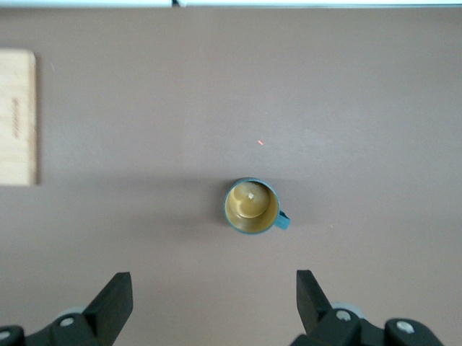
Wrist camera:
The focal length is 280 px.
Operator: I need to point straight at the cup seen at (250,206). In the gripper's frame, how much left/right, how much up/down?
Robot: Right 4.5 centimetres, then down 3.4 centimetres
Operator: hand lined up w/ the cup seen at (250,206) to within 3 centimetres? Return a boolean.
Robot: False
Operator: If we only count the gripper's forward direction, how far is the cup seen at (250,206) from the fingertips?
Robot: 32.1 centimetres
